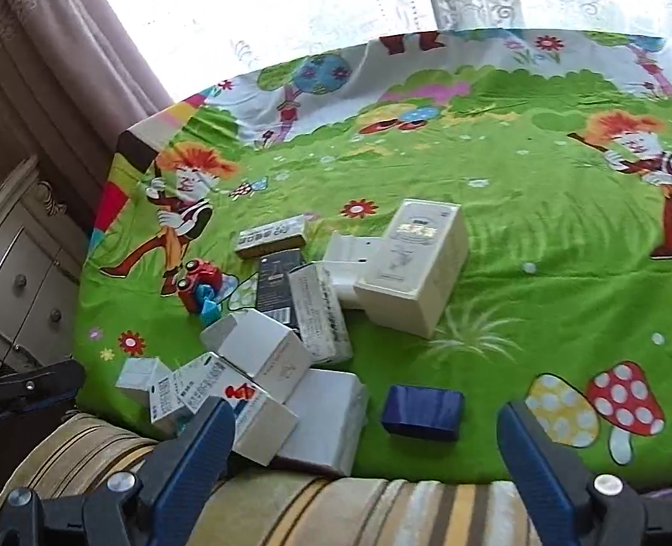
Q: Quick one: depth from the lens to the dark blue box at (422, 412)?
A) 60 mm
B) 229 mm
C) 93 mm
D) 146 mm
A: B
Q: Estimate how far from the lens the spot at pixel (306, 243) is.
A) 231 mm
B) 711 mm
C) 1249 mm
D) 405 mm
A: D
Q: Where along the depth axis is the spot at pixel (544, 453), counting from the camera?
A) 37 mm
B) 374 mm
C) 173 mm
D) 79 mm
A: D
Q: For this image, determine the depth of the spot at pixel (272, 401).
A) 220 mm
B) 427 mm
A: A
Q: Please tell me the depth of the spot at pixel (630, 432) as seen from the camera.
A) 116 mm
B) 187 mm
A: B
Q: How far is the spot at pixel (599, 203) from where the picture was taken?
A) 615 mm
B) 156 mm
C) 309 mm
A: C
